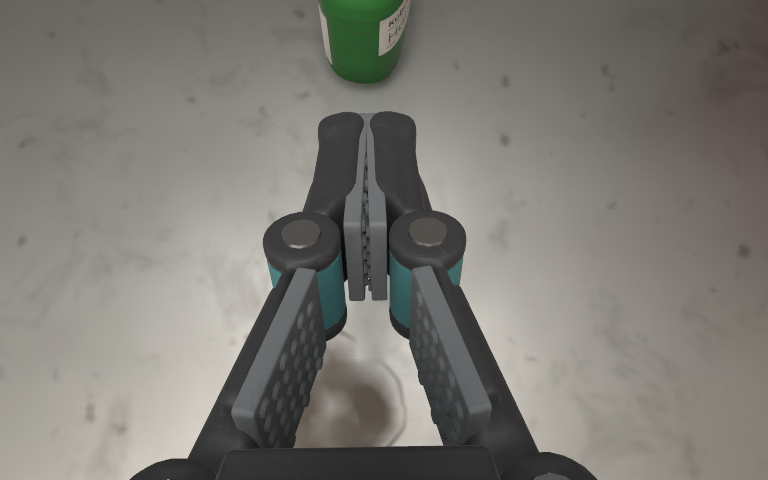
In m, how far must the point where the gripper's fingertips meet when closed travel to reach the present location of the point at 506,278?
0.20

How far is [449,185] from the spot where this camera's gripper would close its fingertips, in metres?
0.20

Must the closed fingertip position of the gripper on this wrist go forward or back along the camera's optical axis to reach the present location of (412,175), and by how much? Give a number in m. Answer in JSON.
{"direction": "back", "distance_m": 0.018}

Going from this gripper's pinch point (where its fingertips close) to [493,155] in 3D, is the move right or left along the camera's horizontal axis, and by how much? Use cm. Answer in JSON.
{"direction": "right", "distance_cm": 7.2}

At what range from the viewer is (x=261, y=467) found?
6.1cm

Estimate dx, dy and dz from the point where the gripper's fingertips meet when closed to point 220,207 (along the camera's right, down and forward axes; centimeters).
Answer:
(-9.4, -0.5, 18.3)

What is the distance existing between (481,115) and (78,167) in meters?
0.25

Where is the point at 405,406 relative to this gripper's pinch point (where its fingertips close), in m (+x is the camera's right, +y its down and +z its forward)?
(0.016, 0.109, 0.164)

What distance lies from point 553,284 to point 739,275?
11.4 cm

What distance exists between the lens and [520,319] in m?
0.31

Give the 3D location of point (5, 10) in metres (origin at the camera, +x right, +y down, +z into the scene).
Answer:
(-0.242, -0.147, 0.339)

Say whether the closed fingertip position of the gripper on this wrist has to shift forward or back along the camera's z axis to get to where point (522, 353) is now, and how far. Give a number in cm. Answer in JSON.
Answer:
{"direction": "forward", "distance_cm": 17.2}

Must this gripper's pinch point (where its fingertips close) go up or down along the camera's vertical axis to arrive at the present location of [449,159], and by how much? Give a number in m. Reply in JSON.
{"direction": "up", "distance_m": 0.035}

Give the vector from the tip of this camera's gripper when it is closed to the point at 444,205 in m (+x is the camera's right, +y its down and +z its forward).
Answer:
(0.041, -0.006, 0.188)

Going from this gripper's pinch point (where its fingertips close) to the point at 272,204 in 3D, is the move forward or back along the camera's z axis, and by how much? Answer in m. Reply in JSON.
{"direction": "forward", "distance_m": 0.184}

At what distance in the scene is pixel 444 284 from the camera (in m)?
0.09

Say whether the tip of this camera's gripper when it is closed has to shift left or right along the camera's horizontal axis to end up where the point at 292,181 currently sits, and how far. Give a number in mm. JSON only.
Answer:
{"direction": "left", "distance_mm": 52}

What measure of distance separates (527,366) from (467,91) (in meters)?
0.17

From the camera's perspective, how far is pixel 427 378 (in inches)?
3.79

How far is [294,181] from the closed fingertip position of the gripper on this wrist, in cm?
19.5
